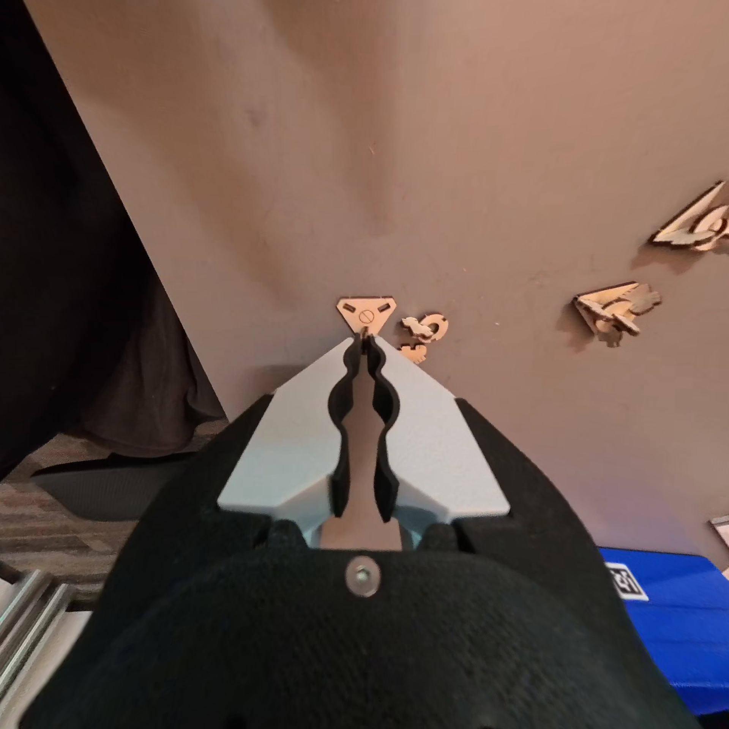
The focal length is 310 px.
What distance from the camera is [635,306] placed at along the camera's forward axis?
0.141 metres

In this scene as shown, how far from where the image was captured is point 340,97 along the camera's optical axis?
10.8cm

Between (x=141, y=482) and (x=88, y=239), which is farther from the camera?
(x=141, y=482)

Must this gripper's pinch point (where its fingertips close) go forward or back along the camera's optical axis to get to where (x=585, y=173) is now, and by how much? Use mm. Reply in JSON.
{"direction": "back", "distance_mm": 30}

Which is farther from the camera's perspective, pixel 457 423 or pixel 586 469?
pixel 586 469

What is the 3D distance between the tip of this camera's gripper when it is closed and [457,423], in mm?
79

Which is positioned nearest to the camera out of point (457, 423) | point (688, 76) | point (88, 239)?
point (457, 423)

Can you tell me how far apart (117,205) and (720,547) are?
0.578 m

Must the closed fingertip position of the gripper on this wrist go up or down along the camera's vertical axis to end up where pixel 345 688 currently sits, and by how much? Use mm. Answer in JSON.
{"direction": "down", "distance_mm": 56}

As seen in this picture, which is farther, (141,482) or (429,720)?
(141,482)

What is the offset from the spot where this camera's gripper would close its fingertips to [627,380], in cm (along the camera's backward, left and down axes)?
(-3.3, -15.9, 2.4)

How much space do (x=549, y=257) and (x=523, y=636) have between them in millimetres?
147

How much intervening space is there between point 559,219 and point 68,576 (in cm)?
326.6

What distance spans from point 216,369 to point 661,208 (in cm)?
22.8

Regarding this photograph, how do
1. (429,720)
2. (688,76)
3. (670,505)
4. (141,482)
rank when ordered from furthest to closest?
(141,482)
(670,505)
(688,76)
(429,720)

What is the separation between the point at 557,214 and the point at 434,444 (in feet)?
0.391

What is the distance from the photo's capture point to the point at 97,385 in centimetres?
21.3

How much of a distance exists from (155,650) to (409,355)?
0.146 meters

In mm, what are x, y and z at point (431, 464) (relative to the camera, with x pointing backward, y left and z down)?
(-73, -16, 24)

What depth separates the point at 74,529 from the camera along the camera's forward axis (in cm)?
167.9

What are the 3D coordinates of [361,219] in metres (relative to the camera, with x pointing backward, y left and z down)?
(-0.132, 0.001, -0.063)

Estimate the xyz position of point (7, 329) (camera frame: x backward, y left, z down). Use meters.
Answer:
(-0.133, 0.155, -0.015)

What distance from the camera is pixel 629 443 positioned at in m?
0.219

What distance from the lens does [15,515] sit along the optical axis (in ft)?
5.195

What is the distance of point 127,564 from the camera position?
0.179 feet

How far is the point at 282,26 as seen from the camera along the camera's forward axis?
0.322 feet

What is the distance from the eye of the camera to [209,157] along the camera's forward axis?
0.387 ft
